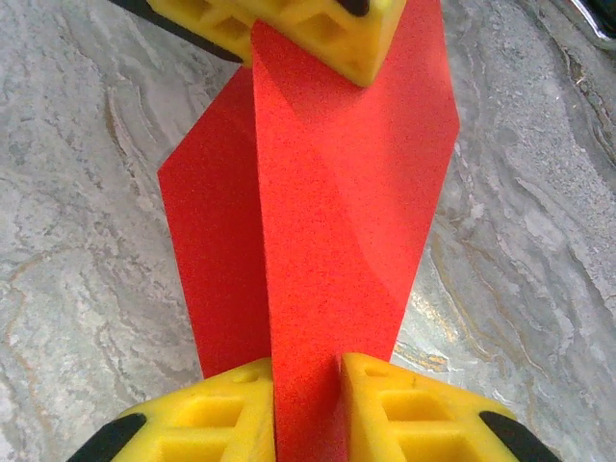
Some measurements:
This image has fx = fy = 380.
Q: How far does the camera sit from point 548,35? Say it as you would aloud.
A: twenty-three centimetres
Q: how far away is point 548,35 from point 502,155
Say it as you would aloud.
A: eleven centimetres
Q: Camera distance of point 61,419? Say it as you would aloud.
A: ten centimetres
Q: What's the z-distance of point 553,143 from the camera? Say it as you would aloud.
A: twenty centimetres
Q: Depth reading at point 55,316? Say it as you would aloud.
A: eleven centimetres
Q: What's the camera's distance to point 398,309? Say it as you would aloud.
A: thirteen centimetres
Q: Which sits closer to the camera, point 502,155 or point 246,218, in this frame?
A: point 246,218
